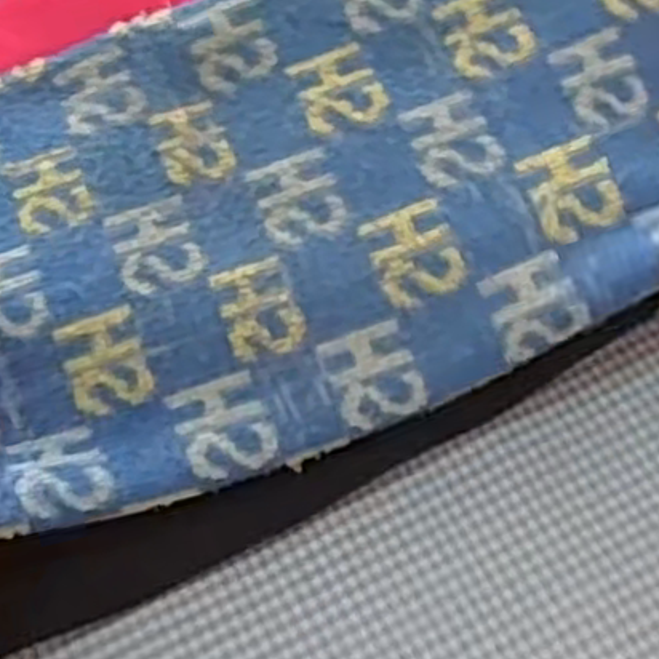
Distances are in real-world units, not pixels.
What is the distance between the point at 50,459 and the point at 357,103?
161 mm

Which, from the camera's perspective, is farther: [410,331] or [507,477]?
[507,477]

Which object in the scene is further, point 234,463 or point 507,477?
point 507,477

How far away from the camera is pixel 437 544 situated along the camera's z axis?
0.412 metres

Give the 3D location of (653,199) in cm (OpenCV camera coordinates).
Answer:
(10.9, -4.5, 38.8)

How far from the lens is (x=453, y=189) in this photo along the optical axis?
0.387 m

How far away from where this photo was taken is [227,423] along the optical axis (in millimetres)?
372

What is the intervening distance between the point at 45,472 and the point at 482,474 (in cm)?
15.6

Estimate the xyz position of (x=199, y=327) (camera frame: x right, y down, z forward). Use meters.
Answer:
(-0.044, -0.001, 0.374)

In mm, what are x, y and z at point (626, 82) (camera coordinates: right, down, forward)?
(104, -87, 398)

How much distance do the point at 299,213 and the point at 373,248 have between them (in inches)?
1.10

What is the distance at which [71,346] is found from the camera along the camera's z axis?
1.212ft

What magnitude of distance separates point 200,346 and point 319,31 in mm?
125

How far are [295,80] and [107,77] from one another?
0.226 ft

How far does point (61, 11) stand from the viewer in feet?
1.355

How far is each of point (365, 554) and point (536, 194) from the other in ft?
0.456

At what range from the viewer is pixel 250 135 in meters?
0.394

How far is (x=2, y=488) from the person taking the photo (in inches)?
13.89

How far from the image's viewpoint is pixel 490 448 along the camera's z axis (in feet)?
1.375

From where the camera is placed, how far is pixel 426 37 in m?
0.404
